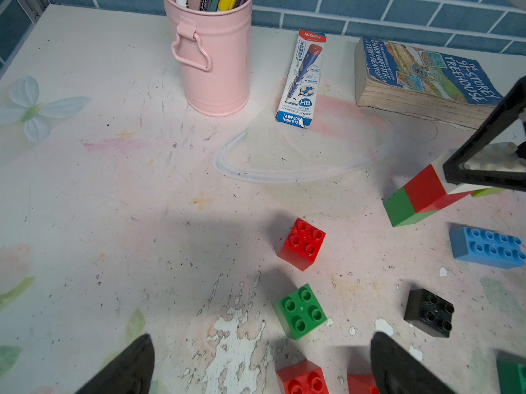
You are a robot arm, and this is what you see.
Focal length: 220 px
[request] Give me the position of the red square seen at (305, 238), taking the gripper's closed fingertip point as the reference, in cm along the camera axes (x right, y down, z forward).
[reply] (4.1, -2.5, 11.8)
